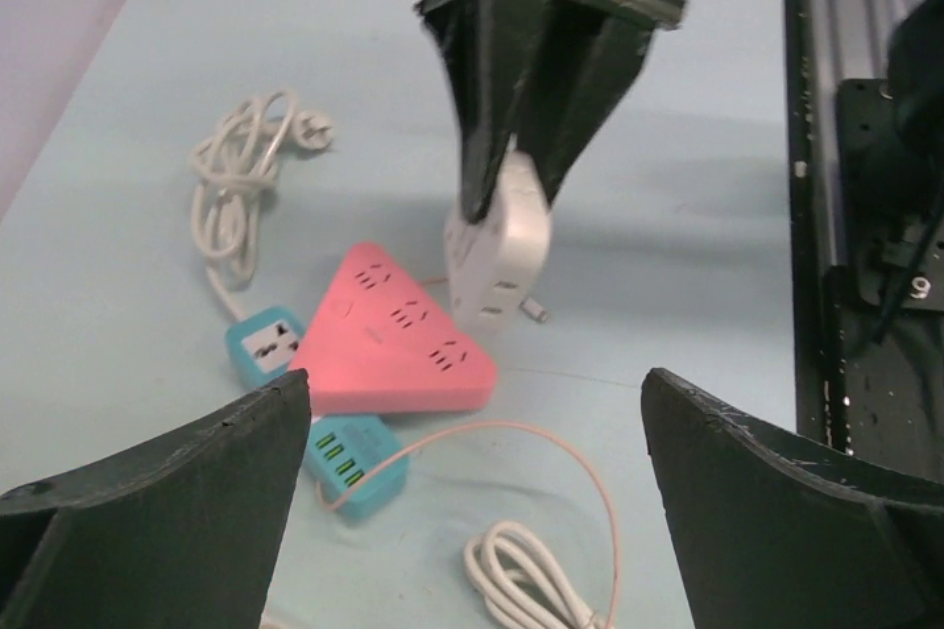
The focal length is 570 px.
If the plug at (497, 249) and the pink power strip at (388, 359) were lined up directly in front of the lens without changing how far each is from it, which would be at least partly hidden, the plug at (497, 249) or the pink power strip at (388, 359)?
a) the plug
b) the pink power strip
b
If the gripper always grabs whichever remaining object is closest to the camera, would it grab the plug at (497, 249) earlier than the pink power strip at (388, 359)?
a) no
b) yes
b
